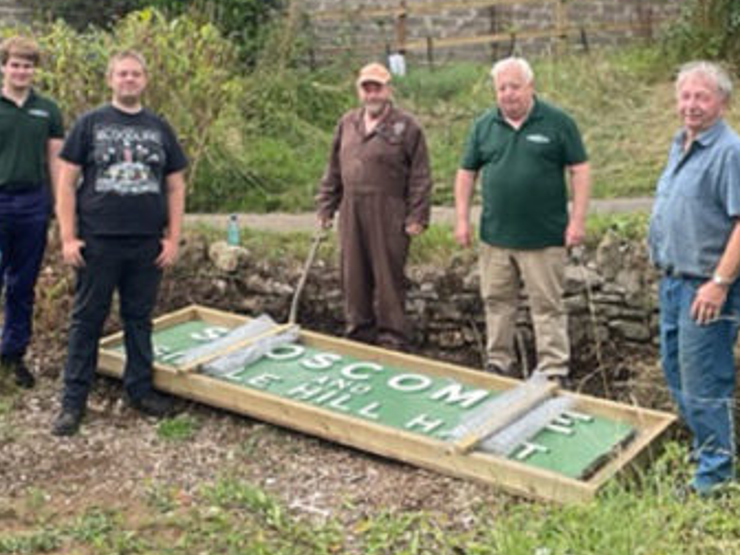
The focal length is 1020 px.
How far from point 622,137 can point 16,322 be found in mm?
7419

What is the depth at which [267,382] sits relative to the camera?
5.53 metres

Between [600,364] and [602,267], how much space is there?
0.64m

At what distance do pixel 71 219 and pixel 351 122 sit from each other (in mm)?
1851

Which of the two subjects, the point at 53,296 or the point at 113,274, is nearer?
the point at 113,274

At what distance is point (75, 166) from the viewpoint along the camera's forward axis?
5115 millimetres

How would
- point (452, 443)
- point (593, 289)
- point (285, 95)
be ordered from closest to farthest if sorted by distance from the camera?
point (452, 443), point (593, 289), point (285, 95)

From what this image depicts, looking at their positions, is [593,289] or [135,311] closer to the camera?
[135,311]

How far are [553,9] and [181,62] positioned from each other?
891 centimetres

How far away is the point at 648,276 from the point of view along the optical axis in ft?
22.3

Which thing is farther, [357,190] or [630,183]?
[630,183]

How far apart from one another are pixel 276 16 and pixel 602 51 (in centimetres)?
518

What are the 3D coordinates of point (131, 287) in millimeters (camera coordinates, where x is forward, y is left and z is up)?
(5354, 1268, -51)

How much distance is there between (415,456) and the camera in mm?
4734

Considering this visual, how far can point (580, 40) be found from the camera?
1603 cm

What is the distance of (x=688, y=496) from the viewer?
4.25 metres

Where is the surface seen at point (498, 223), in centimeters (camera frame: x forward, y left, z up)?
(557, -69, 30)

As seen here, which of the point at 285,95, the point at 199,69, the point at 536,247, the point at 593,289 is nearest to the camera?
the point at 536,247

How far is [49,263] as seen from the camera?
733cm

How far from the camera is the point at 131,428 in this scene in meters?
5.35

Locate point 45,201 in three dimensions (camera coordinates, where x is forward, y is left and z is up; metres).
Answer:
(5.89, 1.92, 0.45)

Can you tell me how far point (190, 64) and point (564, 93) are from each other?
574 centimetres

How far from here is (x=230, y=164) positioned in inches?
387
